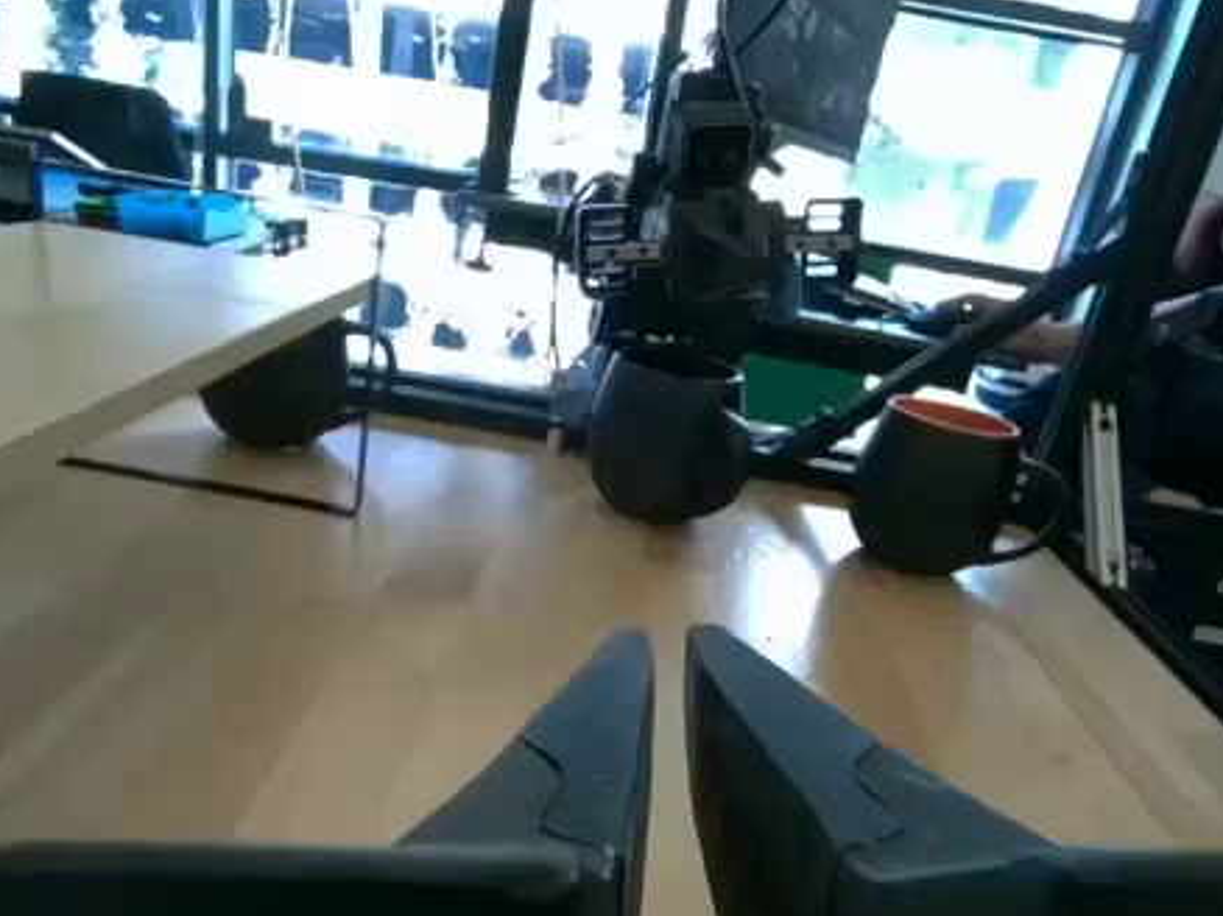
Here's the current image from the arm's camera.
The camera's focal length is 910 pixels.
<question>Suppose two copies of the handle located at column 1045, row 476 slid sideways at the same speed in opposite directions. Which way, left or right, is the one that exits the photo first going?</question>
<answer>Right.</answer>
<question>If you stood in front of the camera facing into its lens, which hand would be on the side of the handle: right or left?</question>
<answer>Left.</answer>
